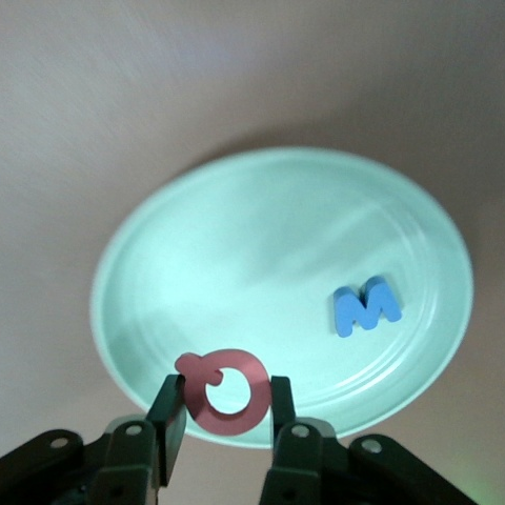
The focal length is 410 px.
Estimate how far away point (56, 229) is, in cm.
21.2
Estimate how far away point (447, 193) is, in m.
0.211
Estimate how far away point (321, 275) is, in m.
0.229
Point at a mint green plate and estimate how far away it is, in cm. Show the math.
Location: (234, 258)
Endpoints: (101, 260), (469, 312)
Apparent span = √((469 - 101)² + (312 - 260)²) = 372 px
Physical span ≈ 18.9 cm
Distance from the camera = focal length · physical span / apparent span = 410 · 18.9 / 372 = 20.8 cm
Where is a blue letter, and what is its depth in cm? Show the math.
Location: (350, 309)
Endpoints: (335, 314), (394, 296)
Apparent span = √((394 - 335)² + (314 - 296)²) = 62 px
Physical span ≈ 3.5 cm
Distance from the camera = focal length · physical span / apparent span = 410 · 3.5 / 62 = 23.1 cm
